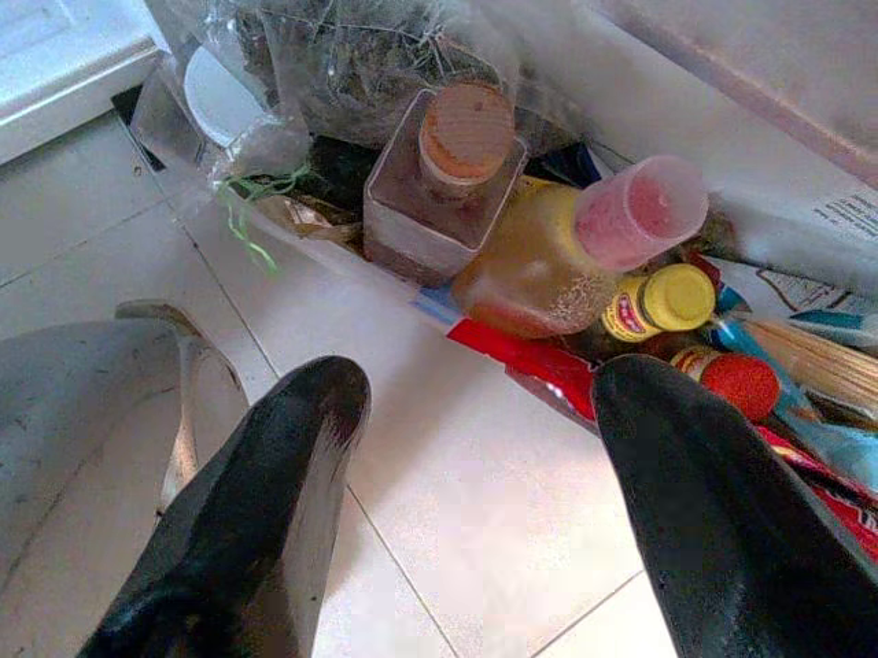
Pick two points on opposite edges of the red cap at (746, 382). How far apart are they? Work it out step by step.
Actual size: about 3.2 cm
Opposite edges: (715, 359), (774, 403)
Apparent size = sqrt((774 - 715)^2 + (403 - 359)^2) = 74 px
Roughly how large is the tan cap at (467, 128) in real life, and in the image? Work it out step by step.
Actual size: about 3.5 cm
Opposite edges: (467, 84), (467, 184)
Apparent size = 184 - 84 = 100 px
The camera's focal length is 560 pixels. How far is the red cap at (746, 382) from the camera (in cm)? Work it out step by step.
Distance = focal length * actual size / apparent size = 560 * 3.2 / 74 = 24.2 cm
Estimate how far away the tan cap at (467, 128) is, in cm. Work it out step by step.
Distance = focal length * actual size / apparent size = 560 * 3.5 / 100 = 19.6 cm
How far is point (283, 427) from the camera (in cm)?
7.2
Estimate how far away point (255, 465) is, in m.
0.066
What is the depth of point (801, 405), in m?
0.265
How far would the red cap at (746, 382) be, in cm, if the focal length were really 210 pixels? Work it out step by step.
Distance = focal length * actual size / apparent size = 210 * 3.2 / 74 = 9.1 cm
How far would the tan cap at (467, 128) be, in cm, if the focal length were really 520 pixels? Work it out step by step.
Distance = focal length * actual size / apparent size = 520 * 3.5 / 100 = 18.2 cm
